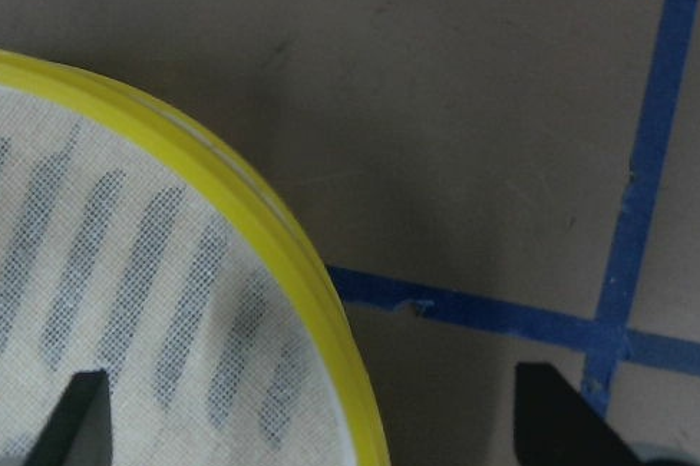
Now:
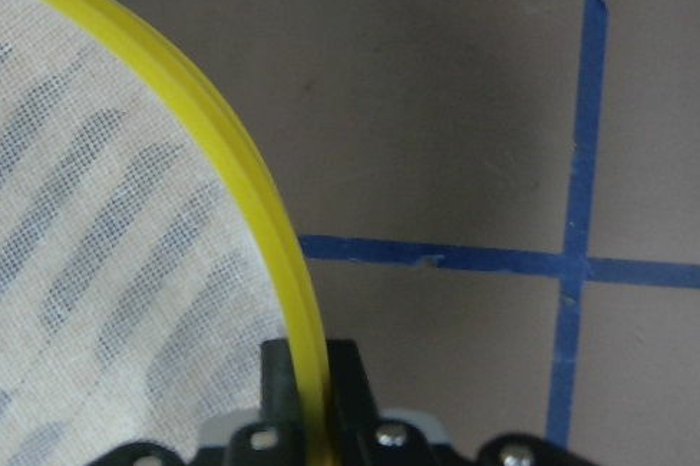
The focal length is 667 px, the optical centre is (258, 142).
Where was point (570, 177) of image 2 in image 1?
[618, 216]
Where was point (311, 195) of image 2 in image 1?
hidden
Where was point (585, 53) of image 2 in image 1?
[661, 52]
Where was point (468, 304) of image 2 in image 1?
[459, 373]
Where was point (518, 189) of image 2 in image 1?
[547, 225]
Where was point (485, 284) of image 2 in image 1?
[486, 349]
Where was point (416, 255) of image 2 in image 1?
[398, 298]
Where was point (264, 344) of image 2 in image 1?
moved
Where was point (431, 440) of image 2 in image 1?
on the gripper
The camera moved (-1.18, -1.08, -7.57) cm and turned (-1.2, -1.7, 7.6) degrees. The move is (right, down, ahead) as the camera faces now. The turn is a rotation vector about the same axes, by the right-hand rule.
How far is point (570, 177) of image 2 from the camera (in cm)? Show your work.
Match in image 1: (618, 216)
Lens distortion: small
Corrected for the turn = (618, 216) rotated by (1.2, 1.7, -7.6) degrees = (649, 153)
Shift in x = 649 - 570 = 79 px
Pixels from centre = 649 - 258 = 391 px
Depth = (focal length · move right - pixels from centre · move ahead) / shift = (667 · (-1.18) - 391 · (-7.57)) / 79 = (-787.06 - (-2959.87)) / 79 = 2172.81 / 79 = 27.5 cm
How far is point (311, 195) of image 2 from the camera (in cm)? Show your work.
Match in image 1: hidden, so can't triangulate
Depth ≈ 27.5 cm
